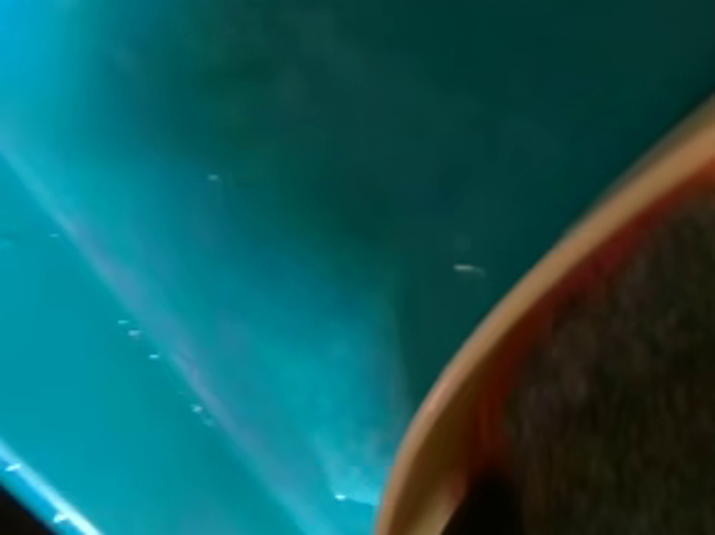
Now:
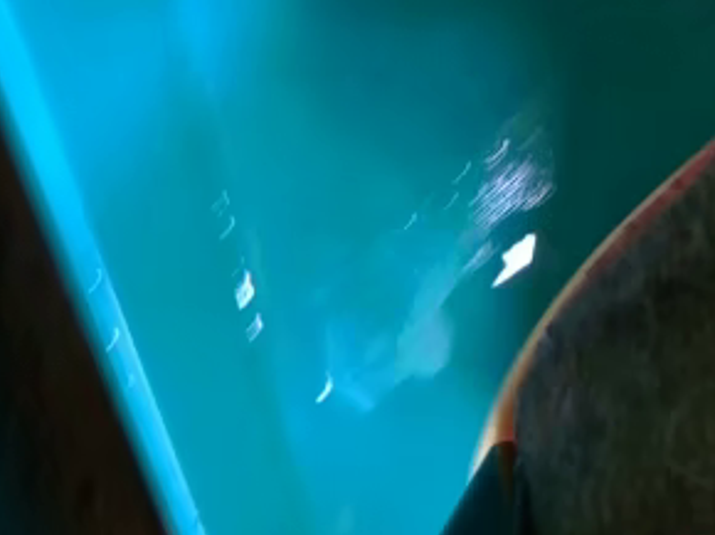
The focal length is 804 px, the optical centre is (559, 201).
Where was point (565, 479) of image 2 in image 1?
on the gripper
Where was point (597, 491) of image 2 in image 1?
on the gripper
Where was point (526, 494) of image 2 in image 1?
on the gripper
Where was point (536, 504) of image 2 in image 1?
on the gripper
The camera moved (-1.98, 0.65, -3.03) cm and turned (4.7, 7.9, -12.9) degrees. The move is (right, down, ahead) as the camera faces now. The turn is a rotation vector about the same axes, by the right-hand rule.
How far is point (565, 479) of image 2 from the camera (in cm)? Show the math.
Same point in image 1: it moves with the camera, so can't triangulate
Depth by eye ≈ 7.8 cm
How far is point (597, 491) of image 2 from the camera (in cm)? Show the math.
Same point in image 1: it moves with the camera, so can't triangulate
Depth by eye ≈ 7.7 cm
